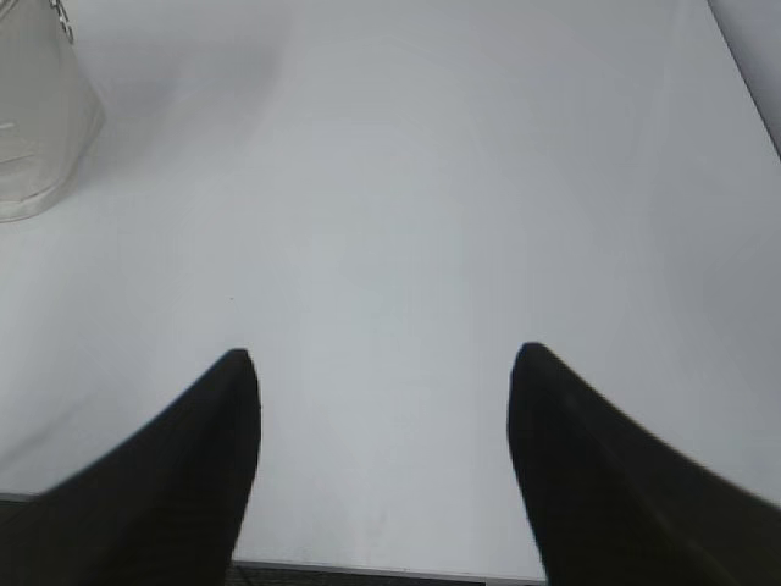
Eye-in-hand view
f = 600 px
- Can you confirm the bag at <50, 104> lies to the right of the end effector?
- no
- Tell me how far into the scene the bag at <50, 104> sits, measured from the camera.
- 0.340 m
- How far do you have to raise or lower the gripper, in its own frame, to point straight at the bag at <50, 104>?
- 0.018 m up
